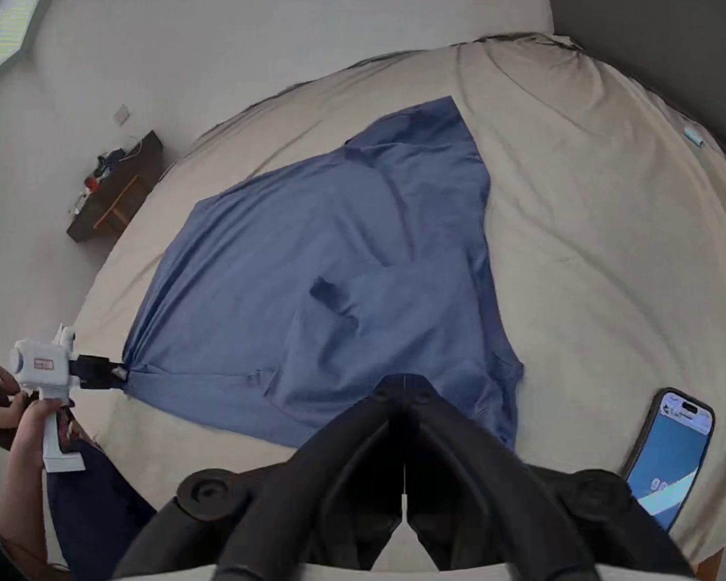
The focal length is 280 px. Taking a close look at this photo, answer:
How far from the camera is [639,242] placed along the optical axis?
195 mm

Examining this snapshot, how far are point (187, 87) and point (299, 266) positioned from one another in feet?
5.11

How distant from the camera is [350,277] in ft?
1.04

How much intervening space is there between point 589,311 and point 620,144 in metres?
0.32

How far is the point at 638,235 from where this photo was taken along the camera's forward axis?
0.652 feet

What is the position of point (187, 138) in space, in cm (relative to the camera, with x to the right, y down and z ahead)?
(-113.3, -88.9, 136.2)

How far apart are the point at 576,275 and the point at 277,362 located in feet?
1.05

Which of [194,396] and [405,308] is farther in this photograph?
[194,396]

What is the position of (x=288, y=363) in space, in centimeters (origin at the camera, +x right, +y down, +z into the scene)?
(-7.5, 7.3, 27.2)

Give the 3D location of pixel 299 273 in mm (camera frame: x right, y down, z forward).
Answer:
(-83, -21, 357)

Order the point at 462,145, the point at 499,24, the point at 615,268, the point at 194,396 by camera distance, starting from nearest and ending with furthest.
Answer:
the point at 615,268, the point at 194,396, the point at 462,145, the point at 499,24

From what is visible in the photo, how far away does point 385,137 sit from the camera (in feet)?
1.37

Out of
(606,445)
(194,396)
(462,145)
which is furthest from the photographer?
(462,145)

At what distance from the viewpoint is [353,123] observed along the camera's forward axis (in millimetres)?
565

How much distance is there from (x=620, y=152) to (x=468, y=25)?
3.289 ft

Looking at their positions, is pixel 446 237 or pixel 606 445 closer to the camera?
pixel 606 445

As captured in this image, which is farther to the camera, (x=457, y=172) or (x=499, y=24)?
(x=499, y=24)

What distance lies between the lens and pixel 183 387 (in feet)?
1.08

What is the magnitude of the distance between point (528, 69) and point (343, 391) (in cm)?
82.7

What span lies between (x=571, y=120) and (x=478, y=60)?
0.49 m

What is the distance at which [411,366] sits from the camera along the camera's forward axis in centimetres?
23.1

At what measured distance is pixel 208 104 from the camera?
3.847 ft

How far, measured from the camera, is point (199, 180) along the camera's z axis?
0.77m
